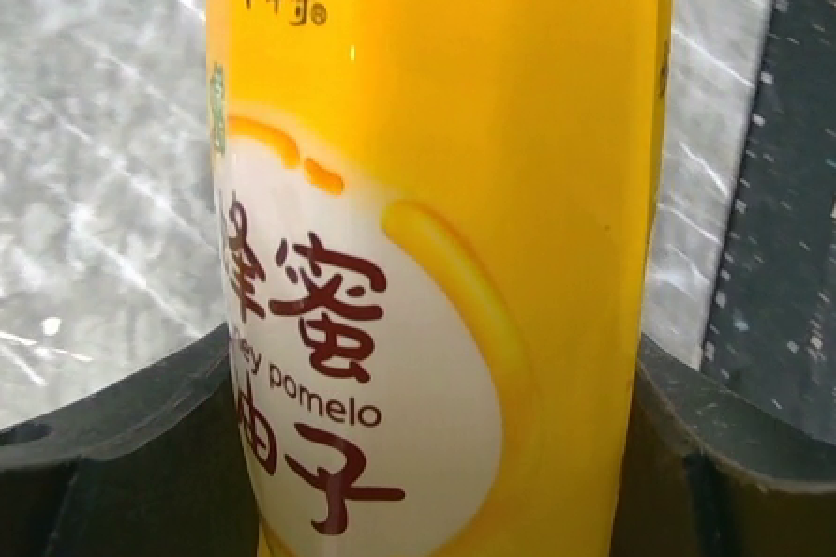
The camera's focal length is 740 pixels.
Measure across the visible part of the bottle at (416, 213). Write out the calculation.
True size ≈ 4.4 cm
Opposite edges: (220, 213), (649, 213)
Apparent size = 649 − 220 = 429 px
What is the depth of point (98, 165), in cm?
30.9
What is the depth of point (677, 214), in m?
0.31
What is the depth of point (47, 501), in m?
0.06
